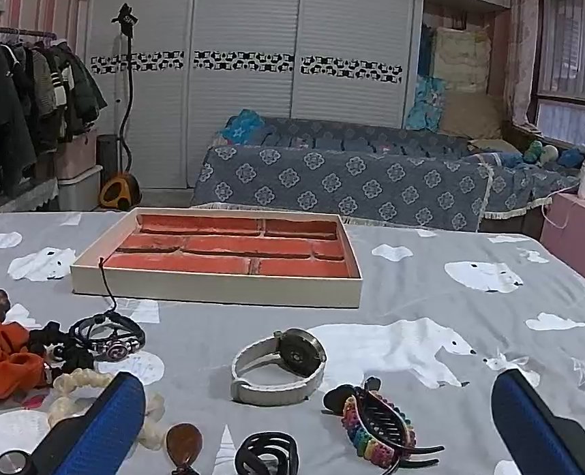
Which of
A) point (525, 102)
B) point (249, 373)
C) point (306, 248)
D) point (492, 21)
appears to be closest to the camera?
point (249, 373)

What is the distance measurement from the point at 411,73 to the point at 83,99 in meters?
2.745

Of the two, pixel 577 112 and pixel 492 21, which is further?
pixel 492 21

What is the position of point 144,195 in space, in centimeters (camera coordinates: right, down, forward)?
(-132.0, -38.5, 360.5)

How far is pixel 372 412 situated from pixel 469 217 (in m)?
1.775

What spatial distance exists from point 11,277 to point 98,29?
12.188ft

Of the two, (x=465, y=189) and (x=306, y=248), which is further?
(x=465, y=189)

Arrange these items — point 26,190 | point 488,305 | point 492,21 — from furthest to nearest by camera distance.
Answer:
point 492,21 > point 26,190 > point 488,305

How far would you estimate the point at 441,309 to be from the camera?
44.8cm

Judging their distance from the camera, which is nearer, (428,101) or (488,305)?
(488,305)

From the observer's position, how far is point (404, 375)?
340 millimetres

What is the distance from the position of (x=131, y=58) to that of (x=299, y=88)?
155.0 cm

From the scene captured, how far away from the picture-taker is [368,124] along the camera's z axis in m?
3.694

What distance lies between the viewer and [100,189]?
3.280 metres

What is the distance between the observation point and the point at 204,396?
308 millimetres

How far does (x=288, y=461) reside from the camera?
21.4 cm

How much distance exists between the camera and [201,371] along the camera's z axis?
0.339 metres

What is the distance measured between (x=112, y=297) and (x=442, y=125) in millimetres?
3761

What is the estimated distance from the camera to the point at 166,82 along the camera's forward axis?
348.9 centimetres

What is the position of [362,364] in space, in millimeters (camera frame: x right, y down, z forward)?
(61, 111, 356)

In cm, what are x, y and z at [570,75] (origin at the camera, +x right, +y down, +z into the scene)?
(230.7, -140.5, 279.2)

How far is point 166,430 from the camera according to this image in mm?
268

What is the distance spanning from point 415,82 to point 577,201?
7.503 ft
